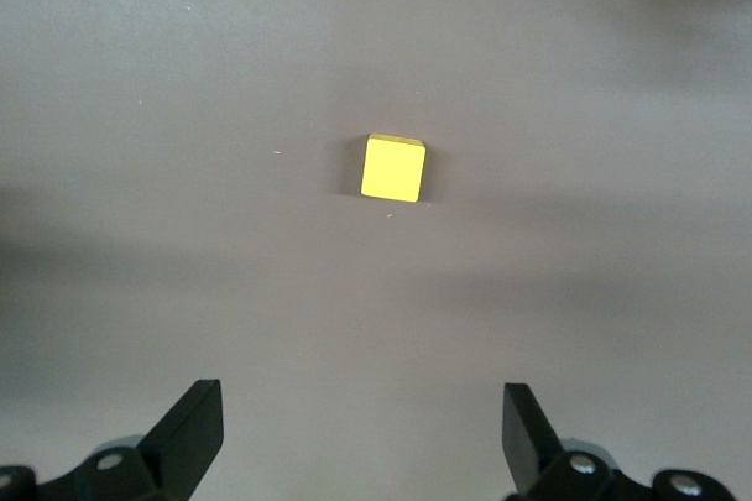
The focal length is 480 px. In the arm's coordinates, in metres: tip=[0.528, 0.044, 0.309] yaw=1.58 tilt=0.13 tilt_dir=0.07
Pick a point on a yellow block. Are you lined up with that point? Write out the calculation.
Yellow block: at (393, 157)
Where the gripper would land: (381, 204)
Error right in the picture ≈ 0.012 m
Error up in the picture ≈ 0.051 m
Picture right, in the arm's axes = (cos(yaw), sin(yaw)) = (cos(1.58), sin(1.58)) = (-0.009, 1.000)
Picture up, in the arm's axes = (-sin(yaw), cos(yaw)) = (-1.000, -0.009)
Move = error right × picture right + error up × picture up = 0.012 × (-0.009, 1.000) + 0.051 × (-1.000, -0.009) = (-0.051, 0.012) m
Target = tip + move = (0.528, 0.044) + (-0.051, 0.012) = (0.477, 0.056) m
Distance to move = √((-0.051)² + 0.012²) = 0.052 m
Lined up (within 0.02 m)? 0.052 ≥ 0.02, so no
